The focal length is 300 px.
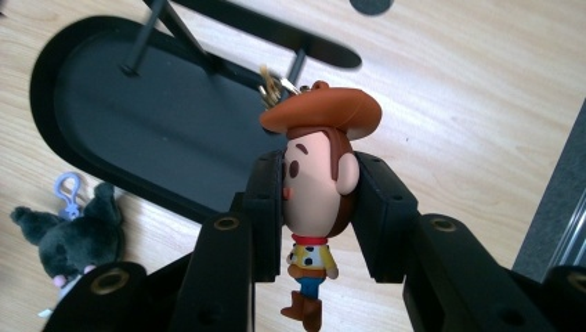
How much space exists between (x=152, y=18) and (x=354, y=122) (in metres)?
0.107

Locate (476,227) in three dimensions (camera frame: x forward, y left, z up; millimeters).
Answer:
(315, -195, -64)

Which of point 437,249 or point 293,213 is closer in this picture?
point 437,249

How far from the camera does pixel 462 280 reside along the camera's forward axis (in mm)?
55

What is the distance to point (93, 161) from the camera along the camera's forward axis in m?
0.315

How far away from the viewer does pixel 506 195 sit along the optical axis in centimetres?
31.4

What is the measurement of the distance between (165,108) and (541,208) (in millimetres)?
1132

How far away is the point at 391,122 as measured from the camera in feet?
1.031

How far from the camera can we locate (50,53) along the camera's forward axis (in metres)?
0.293

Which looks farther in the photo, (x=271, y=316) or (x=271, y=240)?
(x=271, y=316)

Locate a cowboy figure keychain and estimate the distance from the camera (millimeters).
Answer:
(318, 187), 92 millimeters

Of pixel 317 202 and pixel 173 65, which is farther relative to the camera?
pixel 173 65

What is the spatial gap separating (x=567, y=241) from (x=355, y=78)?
3.515 feet

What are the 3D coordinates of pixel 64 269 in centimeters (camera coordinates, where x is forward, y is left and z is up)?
(27.1, 20.7, -9.3)

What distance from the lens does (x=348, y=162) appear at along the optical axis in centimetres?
9.1

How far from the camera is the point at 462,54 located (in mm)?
313

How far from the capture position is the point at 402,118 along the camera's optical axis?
0.314 metres

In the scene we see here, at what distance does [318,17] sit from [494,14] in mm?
184
